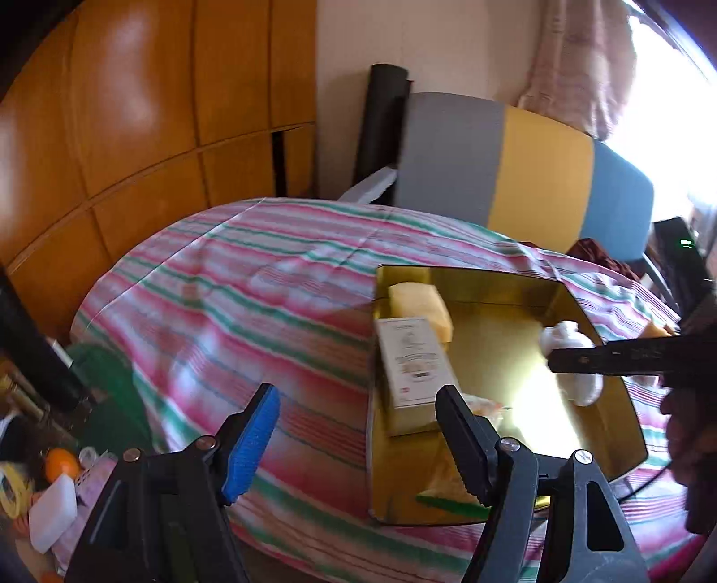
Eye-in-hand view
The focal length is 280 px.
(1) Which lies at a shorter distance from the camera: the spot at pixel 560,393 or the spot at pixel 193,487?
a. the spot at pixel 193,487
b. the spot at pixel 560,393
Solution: a. the spot at pixel 193,487
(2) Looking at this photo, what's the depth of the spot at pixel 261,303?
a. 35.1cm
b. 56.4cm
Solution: a. 35.1cm
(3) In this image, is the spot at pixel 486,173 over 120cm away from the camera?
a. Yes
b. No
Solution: b. No
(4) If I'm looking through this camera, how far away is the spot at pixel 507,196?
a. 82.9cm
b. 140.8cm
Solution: a. 82.9cm
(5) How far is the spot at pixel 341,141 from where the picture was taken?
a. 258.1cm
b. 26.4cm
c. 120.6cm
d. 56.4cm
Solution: c. 120.6cm
